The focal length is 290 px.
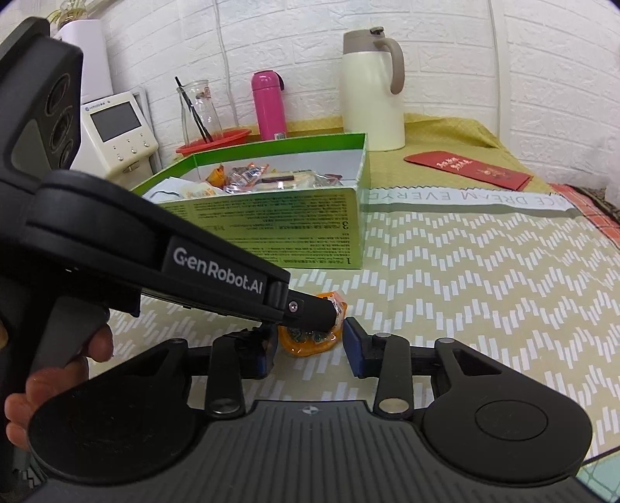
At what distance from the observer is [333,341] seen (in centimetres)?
16.6

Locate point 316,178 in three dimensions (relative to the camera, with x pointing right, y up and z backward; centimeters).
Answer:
(0.6, 7.7, -29.9)

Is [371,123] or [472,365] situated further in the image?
[371,123]

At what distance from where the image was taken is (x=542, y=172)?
1.848 ft

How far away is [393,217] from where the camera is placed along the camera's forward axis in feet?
0.974

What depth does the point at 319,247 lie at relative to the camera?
225 millimetres

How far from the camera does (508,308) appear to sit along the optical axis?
16.6cm

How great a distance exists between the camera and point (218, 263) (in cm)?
7.1

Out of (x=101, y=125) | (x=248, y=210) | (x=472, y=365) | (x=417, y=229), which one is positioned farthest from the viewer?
(x=101, y=125)

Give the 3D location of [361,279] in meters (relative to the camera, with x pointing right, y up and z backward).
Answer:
(0.038, -0.021, -0.220)

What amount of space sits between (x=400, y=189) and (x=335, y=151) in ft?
0.341

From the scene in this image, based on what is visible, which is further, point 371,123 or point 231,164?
point 371,123

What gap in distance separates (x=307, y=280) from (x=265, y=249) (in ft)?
0.145

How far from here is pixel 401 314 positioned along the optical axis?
181mm

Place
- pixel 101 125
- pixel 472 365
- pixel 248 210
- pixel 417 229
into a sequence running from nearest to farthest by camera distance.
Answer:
pixel 472 365 → pixel 248 210 → pixel 417 229 → pixel 101 125

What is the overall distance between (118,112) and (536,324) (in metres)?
0.958

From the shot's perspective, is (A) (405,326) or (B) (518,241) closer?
(A) (405,326)

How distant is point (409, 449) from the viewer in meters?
0.042

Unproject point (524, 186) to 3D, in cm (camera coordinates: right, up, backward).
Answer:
(31.3, 9.7, -33.1)

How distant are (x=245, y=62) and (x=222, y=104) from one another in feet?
0.437

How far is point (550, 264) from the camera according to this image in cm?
19.0

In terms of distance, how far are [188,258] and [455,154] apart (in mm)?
557

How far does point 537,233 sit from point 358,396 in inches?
9.78
